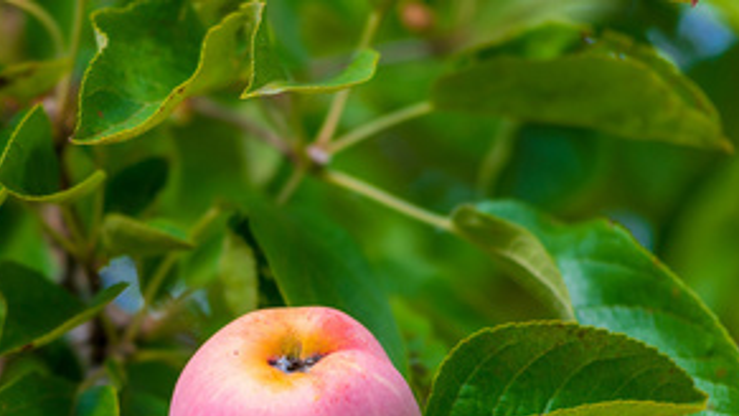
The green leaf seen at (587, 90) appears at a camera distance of 57.9 cm.
